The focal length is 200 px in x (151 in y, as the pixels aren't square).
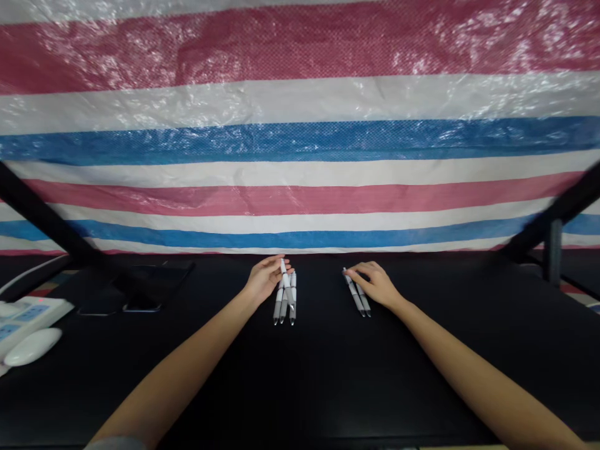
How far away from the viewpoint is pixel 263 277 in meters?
0.390

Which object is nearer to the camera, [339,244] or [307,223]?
[307,223]

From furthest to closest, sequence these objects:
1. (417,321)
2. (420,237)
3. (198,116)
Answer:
(420,237) > (417,321) > (198,116)

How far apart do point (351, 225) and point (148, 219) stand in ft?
1.366

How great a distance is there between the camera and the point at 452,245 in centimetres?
52.0

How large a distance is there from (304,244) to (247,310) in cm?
20.6

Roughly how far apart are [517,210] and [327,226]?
43.9 cm

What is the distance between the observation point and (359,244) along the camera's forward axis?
45.9cm

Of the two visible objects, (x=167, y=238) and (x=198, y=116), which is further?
(x=167, y=238)

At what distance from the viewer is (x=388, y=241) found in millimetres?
457

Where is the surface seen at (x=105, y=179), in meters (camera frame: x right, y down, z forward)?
(-0.352, -0.109, 0.345)

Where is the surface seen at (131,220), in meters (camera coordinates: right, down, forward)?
(-0.360, -0.012, 0.409)

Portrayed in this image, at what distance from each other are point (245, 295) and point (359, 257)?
1.071ft

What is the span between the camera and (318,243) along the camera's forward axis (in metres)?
0.452

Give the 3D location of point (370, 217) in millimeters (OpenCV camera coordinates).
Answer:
(141, -20, 398)

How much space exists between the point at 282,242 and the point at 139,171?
333mm

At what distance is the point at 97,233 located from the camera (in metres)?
0.480

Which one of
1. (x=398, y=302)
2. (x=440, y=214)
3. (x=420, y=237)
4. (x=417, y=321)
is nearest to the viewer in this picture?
(x=417, y=321)

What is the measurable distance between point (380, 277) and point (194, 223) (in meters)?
0.399

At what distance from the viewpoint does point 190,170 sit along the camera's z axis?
0.348 m

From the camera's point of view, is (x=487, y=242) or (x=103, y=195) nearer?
(x=103, y=195)

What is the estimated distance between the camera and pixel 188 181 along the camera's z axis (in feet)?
1.175

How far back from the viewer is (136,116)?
0.268m
